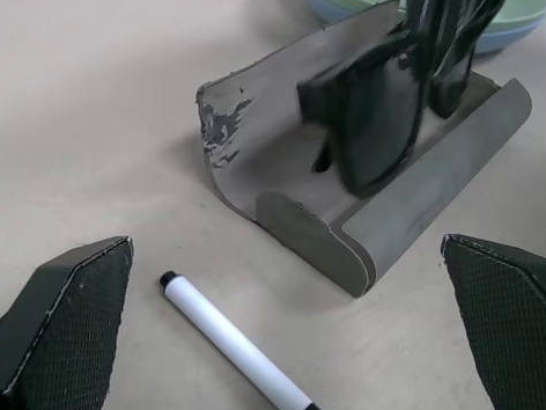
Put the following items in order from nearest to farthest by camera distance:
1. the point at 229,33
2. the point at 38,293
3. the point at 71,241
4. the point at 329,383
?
1. the point at 38,293
2. the point at 329,383
3. the point at 71,241
4. the point at 229,33

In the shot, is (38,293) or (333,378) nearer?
(38,293)

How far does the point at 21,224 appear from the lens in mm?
191

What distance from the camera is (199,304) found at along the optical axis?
0.526 ft

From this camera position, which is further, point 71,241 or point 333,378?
point 71,241

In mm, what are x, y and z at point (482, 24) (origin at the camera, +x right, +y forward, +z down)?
(85, 189, -73)

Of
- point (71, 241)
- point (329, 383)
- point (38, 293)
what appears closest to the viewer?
point (38, 293)

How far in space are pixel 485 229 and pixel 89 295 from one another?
0.181 m

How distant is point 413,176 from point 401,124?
22 millimetres

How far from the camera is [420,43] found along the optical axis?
174mm

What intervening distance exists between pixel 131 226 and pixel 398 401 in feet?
0.409

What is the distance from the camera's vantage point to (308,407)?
0.450 feet

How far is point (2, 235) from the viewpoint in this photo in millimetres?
186

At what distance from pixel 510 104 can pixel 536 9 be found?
0.511 ft

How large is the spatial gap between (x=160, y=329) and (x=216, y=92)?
9.6 centimetres

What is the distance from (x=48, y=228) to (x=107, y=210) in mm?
26

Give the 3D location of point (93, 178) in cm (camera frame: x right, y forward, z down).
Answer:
(-8.6, 21.4, -1.2)

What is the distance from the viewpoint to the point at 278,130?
0.761ft

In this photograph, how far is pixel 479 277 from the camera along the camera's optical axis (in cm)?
9.0

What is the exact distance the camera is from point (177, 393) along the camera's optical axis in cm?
14.4

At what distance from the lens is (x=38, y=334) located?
62mm

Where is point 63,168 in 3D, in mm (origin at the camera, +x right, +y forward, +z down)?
(-103, 219, -18)

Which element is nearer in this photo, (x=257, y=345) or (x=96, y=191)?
(x=257, y=345)
